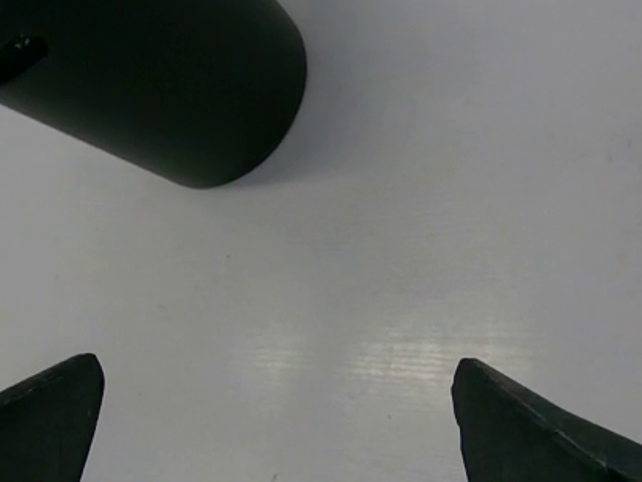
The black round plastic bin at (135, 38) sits 28 cm from the gripper's fingertips.
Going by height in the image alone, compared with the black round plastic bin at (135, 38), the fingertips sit lower.
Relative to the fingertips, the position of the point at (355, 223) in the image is higher.
